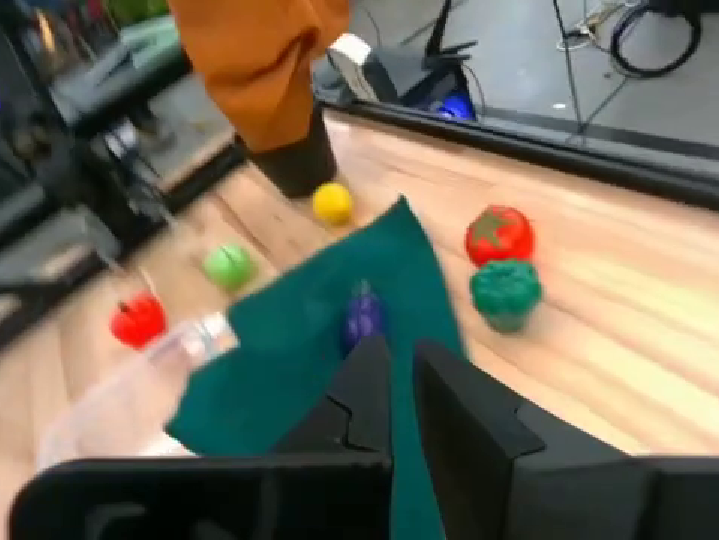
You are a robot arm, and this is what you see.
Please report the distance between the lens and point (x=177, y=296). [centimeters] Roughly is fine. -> It's about 60cm away.
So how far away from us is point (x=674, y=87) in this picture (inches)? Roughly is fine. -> Roughly 71in.
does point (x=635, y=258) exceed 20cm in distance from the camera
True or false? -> true
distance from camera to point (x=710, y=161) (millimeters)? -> The depth is 1518mm.
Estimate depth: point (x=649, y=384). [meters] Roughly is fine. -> Close to 0.30m.
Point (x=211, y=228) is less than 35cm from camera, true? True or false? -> false
